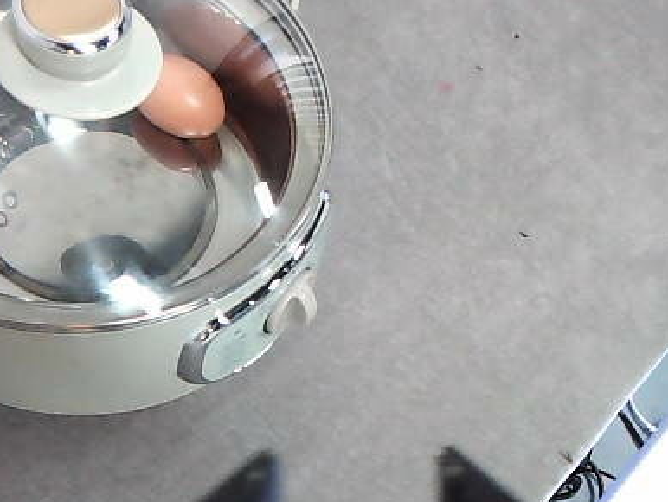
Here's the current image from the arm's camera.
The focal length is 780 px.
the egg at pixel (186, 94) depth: 18.2 in
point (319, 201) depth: 15.2 in
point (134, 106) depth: 13.5 in
